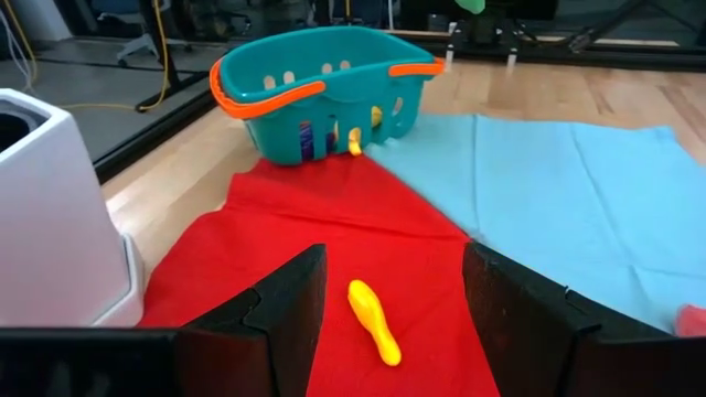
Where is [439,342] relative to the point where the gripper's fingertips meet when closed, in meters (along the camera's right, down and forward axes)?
(0.040, 0.066, 0.107)

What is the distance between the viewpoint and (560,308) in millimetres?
67

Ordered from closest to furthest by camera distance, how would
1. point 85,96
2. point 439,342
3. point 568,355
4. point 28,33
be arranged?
point 568,355 < point 439,342 < point 85,96 < point 28,33

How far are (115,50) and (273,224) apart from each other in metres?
4.375

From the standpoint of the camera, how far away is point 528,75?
567 mm

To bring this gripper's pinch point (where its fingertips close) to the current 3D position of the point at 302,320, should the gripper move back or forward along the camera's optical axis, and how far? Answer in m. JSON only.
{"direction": "back", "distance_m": 0.027}

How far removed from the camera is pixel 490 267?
0.289ft

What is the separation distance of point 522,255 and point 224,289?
21.7 centimetres

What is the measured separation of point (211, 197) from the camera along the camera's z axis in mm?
349

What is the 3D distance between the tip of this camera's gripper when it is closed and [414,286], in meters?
0.151

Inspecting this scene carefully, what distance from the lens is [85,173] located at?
0.193 m

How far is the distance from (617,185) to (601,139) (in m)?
0.093

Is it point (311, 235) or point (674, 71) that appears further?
point (674, 71)

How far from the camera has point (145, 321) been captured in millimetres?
236

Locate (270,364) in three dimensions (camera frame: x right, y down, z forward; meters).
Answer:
(-0.015, 0.029, 0.064)

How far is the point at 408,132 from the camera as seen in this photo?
1.404 feet

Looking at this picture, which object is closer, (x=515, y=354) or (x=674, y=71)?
(x=515, y=354)

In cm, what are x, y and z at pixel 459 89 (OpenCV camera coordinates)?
(15.4, -16.8, 53.2)

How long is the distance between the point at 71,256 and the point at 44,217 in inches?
1.16

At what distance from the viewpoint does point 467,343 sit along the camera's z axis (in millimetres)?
214

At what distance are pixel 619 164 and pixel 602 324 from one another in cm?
37.8

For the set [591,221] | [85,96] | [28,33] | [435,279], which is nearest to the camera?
[435,279]

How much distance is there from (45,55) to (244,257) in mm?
4785

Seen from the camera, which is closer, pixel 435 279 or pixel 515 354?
pixel 515 354

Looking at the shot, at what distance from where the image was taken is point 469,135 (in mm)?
418

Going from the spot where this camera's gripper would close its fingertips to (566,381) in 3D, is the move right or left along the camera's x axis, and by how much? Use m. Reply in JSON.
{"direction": "right", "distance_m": 0.026}

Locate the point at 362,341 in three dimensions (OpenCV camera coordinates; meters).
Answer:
(0.004, 0.086, 0.221)
